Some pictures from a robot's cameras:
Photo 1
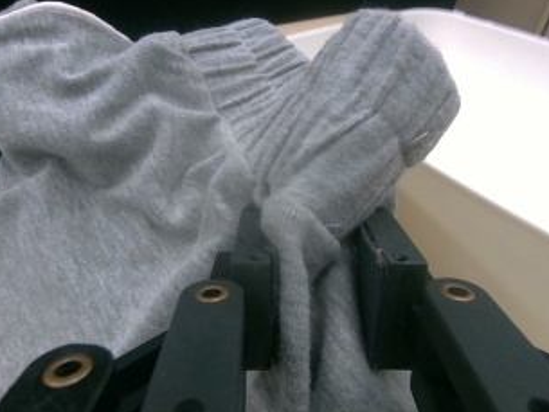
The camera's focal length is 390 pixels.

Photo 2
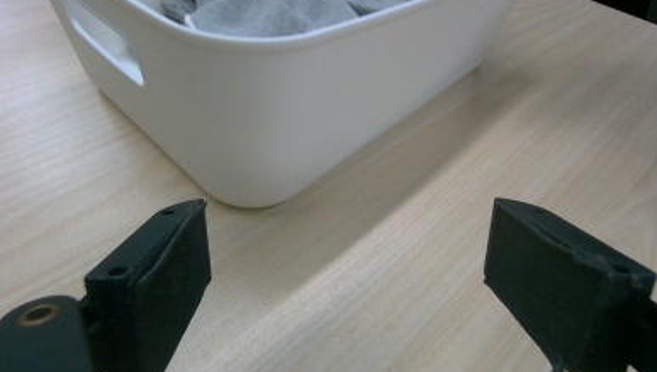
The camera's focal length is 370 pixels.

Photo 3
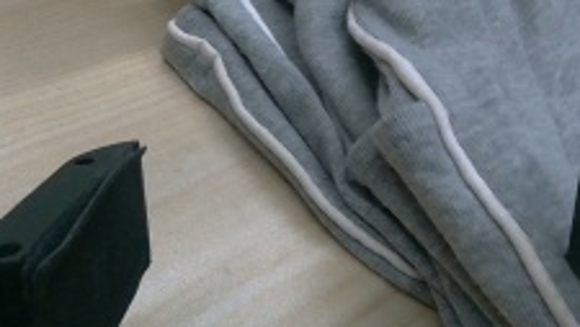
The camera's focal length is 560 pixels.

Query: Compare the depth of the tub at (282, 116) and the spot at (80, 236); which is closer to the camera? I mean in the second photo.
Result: the tub at (282, 116)
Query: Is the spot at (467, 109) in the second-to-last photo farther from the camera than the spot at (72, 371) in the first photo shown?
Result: yes
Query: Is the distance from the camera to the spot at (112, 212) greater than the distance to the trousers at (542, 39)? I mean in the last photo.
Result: no
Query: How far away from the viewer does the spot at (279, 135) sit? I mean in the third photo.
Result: 14.1 centimetres
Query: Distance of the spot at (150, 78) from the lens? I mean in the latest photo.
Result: 16.0 centimetres
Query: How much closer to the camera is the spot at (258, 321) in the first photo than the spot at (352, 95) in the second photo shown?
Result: 8.5 centimetres
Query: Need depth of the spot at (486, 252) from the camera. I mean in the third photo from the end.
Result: 17.4 centimetres
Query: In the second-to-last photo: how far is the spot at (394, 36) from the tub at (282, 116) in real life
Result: 5.8 centimetres
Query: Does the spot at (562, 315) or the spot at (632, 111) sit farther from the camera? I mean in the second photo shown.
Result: the spot at (632, 111)
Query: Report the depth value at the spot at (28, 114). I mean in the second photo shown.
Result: 21.4 centimetres
